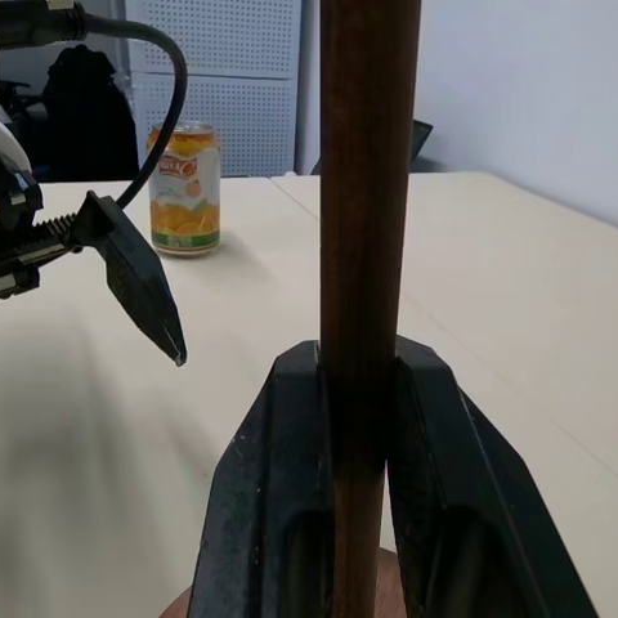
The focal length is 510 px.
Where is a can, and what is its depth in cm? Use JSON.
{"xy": [183, 183], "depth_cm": 42.2}
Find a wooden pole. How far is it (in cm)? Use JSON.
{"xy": [370, 35], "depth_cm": 6.3}
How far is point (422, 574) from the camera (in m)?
0.065
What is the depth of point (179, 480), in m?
0.240
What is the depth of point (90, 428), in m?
0.267
